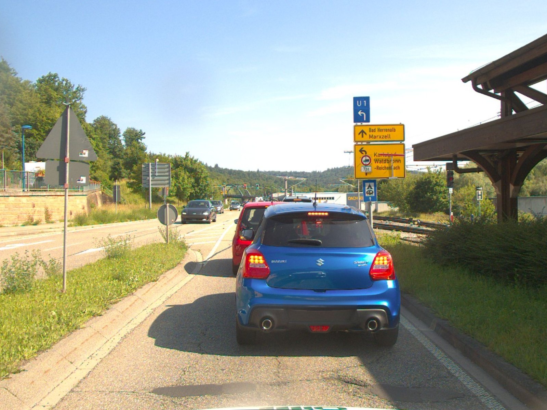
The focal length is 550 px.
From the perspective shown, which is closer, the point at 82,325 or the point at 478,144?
the point at 82,325

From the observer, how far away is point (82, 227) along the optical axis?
27834mm

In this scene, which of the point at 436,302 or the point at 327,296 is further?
the point at 436,302

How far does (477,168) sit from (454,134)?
2.01 metres

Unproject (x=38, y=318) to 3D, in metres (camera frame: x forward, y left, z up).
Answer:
(5.93, 2.52, -1.16)

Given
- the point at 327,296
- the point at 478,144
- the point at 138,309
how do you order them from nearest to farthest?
the point at 327,296, the point at 138,309, the point at 478,144

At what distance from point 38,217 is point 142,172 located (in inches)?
1425

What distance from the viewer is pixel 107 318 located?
652cm

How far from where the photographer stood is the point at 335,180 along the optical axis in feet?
64.9

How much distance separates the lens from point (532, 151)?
12.2 meters

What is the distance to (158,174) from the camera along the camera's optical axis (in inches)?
2377

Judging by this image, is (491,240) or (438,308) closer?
(438,308)

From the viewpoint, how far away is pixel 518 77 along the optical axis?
12438mm

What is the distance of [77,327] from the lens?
5.84 m

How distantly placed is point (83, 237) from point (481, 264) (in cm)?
1673

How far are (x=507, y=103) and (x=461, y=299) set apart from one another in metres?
7.56

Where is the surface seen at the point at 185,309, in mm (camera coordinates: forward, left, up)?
(7815, 1245, -1401)

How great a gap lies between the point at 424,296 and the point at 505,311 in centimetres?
163

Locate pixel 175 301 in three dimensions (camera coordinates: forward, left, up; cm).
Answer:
(845, 150, -140)

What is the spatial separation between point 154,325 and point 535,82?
9973 mm

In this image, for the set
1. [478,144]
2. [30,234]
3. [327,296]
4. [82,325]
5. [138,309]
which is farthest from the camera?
[30,234]

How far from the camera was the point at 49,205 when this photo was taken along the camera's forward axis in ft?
101

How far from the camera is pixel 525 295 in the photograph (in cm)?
799
